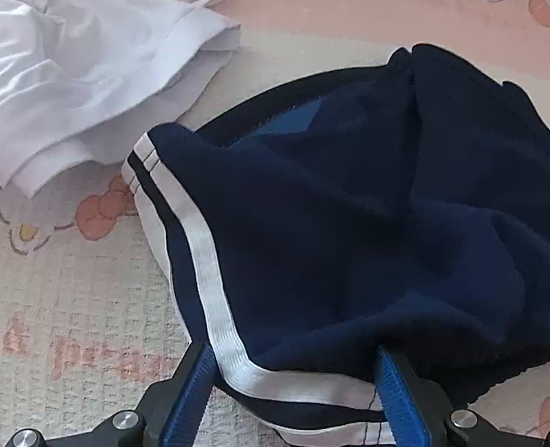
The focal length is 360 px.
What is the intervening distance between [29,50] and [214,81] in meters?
0.14

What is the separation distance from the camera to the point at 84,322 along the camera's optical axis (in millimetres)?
160

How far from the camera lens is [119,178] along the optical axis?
208 mm

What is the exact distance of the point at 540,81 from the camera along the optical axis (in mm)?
330

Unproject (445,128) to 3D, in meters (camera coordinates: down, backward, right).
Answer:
(-0.057, -0.188, 0.097)

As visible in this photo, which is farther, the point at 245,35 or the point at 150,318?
the point at 245,35

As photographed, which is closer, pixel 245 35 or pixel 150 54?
pixel 150 54

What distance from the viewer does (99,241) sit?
0.606 feet

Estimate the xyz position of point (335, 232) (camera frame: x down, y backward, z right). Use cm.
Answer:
(0.3, -14.8, 2.5)

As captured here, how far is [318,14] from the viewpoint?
1.088ft

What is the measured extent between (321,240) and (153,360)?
9.5cm

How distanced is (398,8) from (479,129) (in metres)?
0.26

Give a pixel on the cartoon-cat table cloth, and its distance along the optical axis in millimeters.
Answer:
(6, 312), 158 millimeters

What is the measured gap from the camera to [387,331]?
10.4 cm

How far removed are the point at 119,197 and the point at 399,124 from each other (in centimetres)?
16.5

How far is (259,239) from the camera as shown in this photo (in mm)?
141

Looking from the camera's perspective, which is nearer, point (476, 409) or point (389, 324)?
point (389, 324)

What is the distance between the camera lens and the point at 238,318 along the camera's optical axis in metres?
0.12
